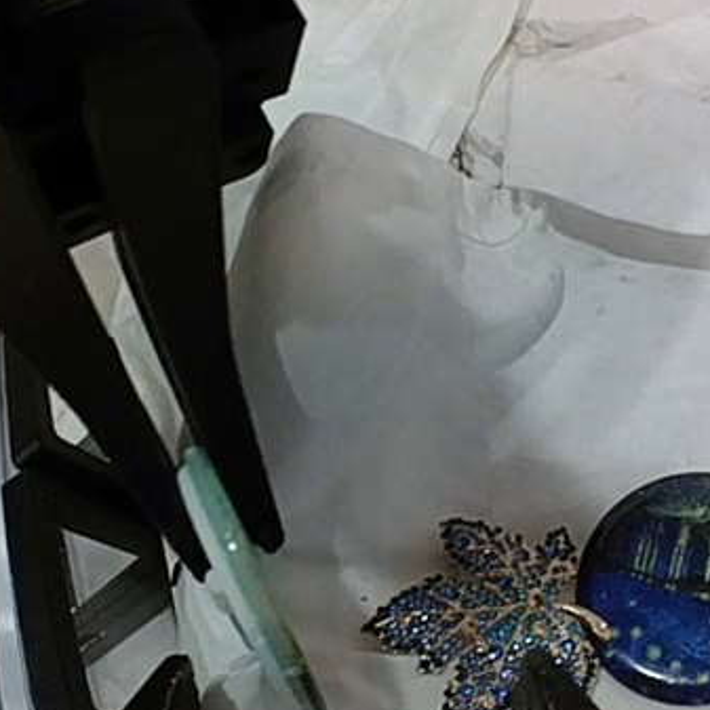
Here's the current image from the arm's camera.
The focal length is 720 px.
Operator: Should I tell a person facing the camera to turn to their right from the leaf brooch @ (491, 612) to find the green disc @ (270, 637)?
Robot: Yes
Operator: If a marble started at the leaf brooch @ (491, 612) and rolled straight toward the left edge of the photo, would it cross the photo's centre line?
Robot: Yes
